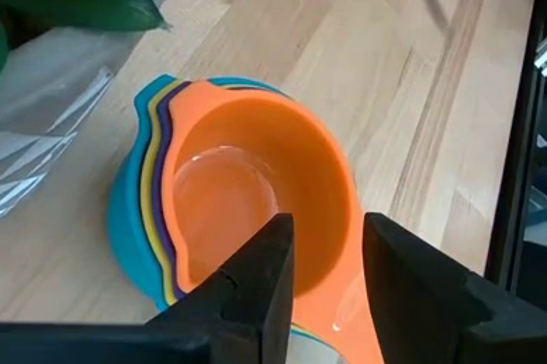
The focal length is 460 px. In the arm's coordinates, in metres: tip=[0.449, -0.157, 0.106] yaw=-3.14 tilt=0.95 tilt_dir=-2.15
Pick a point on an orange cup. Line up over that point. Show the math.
Orange cup: pixel (256, 165)
Where the gripper would land: (152, 277)
Error right in the picture: about 0.026 m
Error up in the picture: about 0.045 m
Picture right, in the arm's axes = (cos(yaw), sin(yaw)) = (cos(-3.14), sin(-3.14)) = (-1.000, -0.002)
Picture up, in the arm's axes = (-sin(yaw), cos(yaw)) = (0.002, -1.000)
Move = error right * picture right + error up * picture up = 0.026 * (-1.000, -0.002) + 0.045 * (0.002, -1.000) = (-0.026, -0.045) m
Target = tip + move = (0.449, -0.157) + (-0.026, -0.045) = (0.423, -0.202) m
Distance to move = sqrt((-0.026)^2 + (-0.045)^2) = 0.052 m
Lined up already (within 0.02 m)? 0.052 >= 0.02, so no
